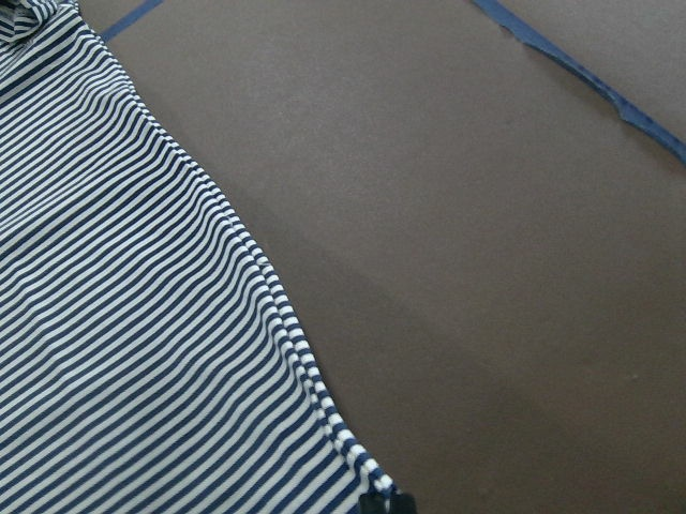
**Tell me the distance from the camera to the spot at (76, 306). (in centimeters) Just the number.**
25.4

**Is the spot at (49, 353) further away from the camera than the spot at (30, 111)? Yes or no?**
no

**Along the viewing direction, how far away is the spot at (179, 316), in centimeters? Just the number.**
24.2

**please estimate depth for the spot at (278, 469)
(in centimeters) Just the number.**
20.5

